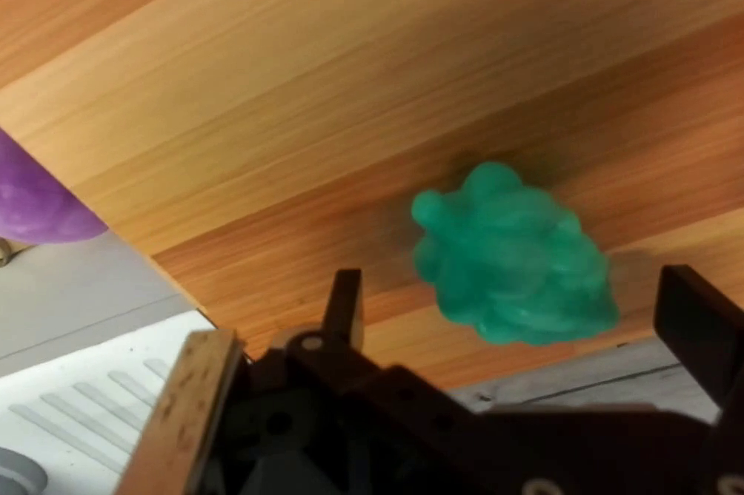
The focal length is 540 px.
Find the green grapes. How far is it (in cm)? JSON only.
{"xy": [515, 258], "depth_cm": 12.4}
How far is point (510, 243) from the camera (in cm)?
12.4
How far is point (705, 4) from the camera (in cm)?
12.2
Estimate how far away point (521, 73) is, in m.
0.133
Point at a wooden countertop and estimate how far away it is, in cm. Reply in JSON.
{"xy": [296, 88], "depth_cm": 13.6}
